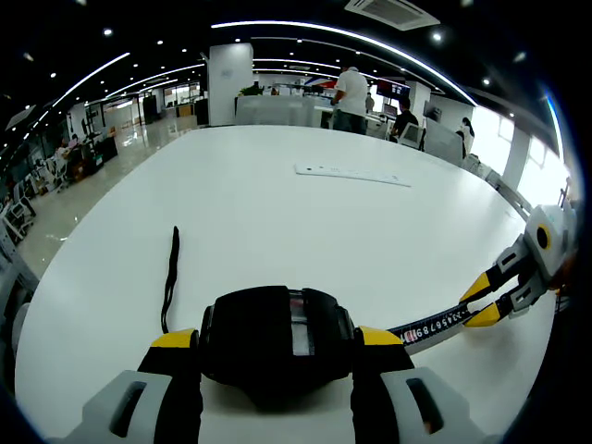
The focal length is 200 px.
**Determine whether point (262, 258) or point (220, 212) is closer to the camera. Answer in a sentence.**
Comparing point (262, 258) and point (220, 212), the smaller distance from the camera belongs to point (262, 258).

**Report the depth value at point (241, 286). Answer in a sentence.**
The z-distance from the camera to point (241, 286) is 18.1 cm.

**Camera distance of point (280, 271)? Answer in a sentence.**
Along the camera's viewing axis, point (280, 271) is 19.8 cm out.

